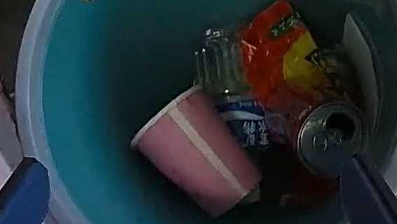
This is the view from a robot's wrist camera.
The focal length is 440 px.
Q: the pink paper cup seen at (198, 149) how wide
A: The pink paper cup seen at (198, 149) is approximately 5.6cm in width.
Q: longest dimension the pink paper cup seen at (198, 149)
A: Physically, the pink paper cup seen at (198, 149) is about 8.8cm in length.
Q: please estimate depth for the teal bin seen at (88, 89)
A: The depth at the teal bin seen at (88, 89) is 30.7cm.
